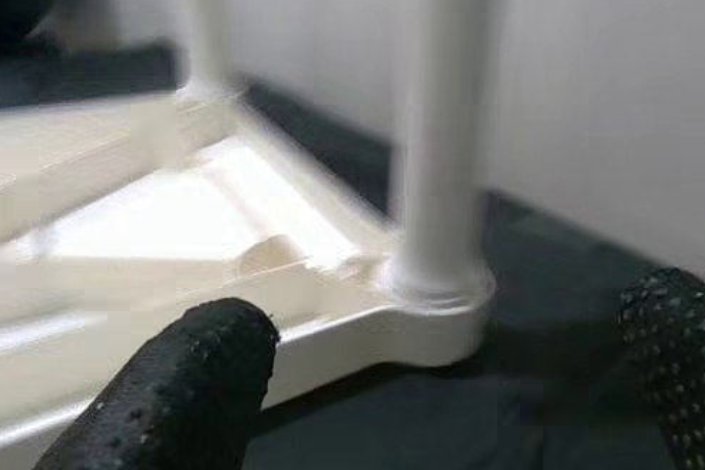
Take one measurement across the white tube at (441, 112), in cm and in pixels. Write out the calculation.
Real size ~ 4.1 cm
Edge pixels: (400, 111), (478, 113)
Size in the image = sqrt((478 - 400)**2 + (113 - 111)**2) = 78 px
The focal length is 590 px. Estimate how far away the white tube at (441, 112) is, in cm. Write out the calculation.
Depth = focal length * real size / size in the image = 590 * 4.1 / 78 = 31.0 cm
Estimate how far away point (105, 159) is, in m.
0.462
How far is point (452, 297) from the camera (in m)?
0.345
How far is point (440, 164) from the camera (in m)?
0.310
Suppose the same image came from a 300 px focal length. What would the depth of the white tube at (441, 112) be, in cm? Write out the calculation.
Depth = focal length * real size / size in the image = 300 * 4.1 / 78 = 15.8 cm
